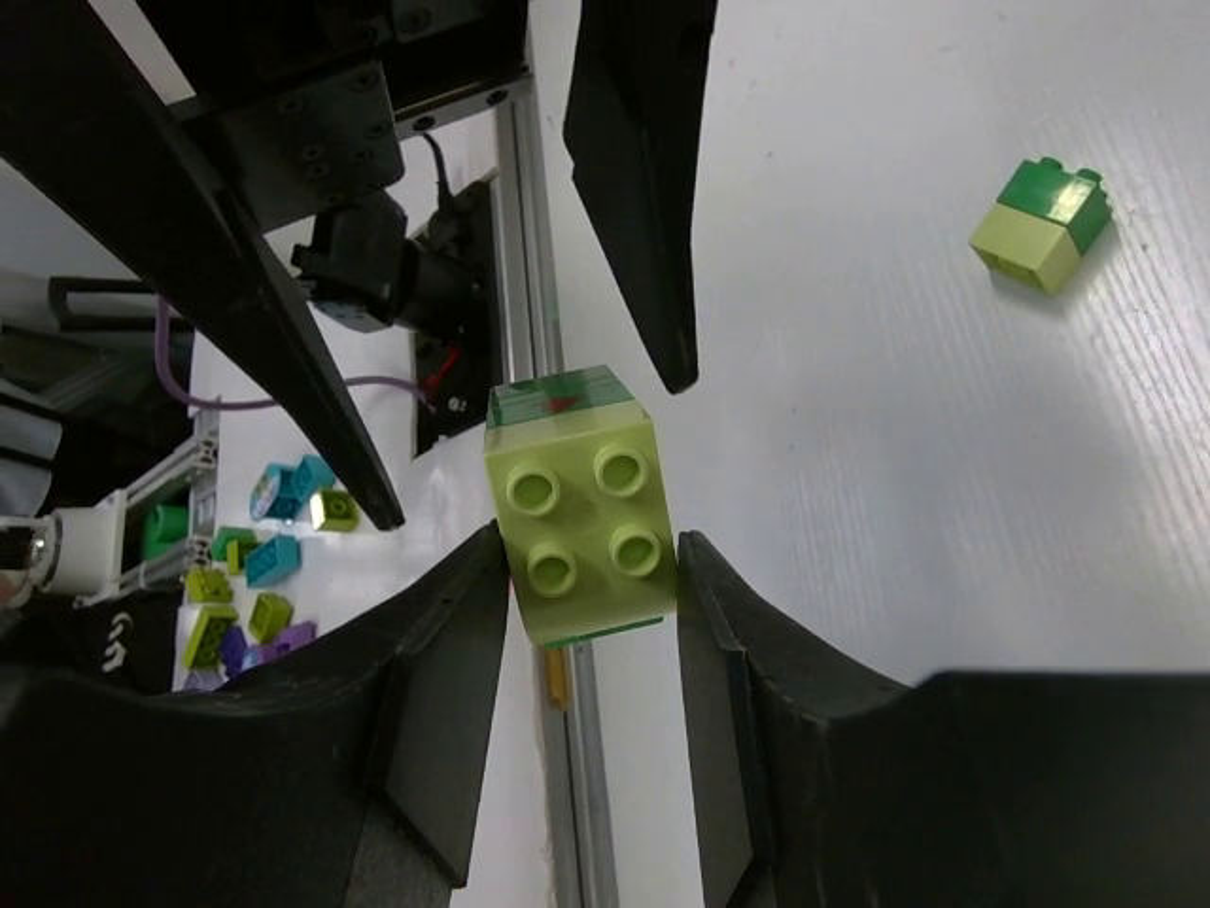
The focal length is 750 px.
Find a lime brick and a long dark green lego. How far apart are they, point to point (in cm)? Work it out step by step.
Lime brick: pixel (1027, 246), depth ≈ 29.0 cm
Long dark green lego: pixel (1052, 193), depth ≈ 28.8 cm
Offset across the image ≈ 2.2 cm
Depth offset = 29.0 - 28.8 = 0.2 cm
Total distance = √(offset across the image² + depth offset²) = √(2.2² + 0.2²) = 2.2 cm
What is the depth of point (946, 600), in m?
0.32
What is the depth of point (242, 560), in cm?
72.3
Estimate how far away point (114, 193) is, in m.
0.11
